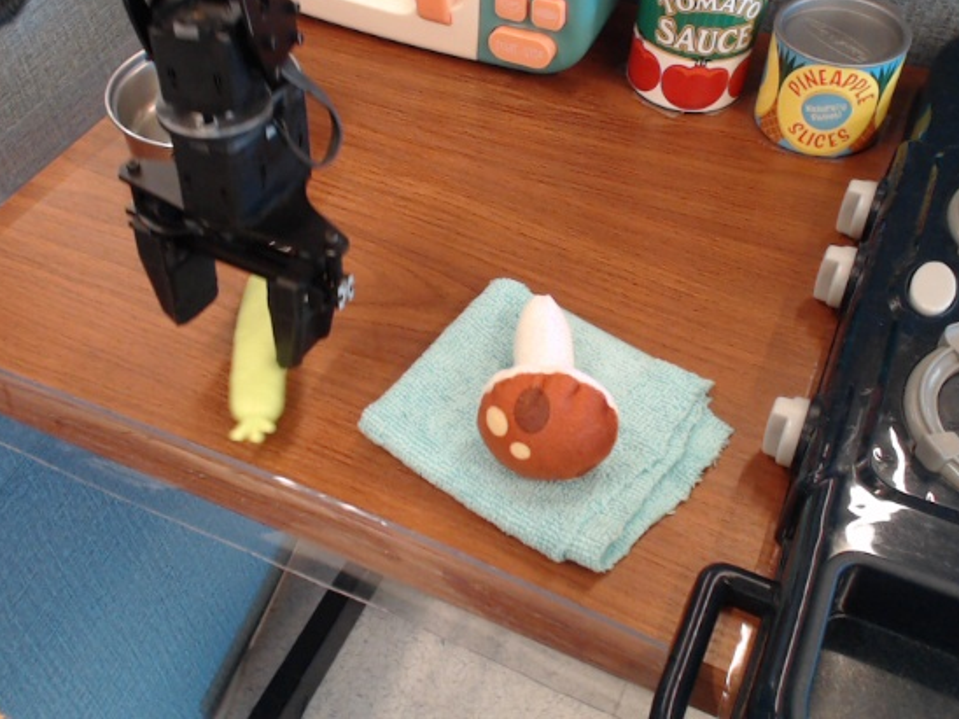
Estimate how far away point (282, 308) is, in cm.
40.1
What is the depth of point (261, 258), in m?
0.404
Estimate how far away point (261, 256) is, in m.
0.405
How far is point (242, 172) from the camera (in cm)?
37.6
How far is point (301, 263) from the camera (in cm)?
39.4
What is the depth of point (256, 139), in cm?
37.7
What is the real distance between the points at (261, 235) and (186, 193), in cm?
3.3
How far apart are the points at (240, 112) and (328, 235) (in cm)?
5.4
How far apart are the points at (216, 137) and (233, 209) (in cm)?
3.4
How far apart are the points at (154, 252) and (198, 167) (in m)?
0.057
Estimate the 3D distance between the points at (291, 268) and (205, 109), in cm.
6.7
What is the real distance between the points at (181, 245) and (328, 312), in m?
0.064
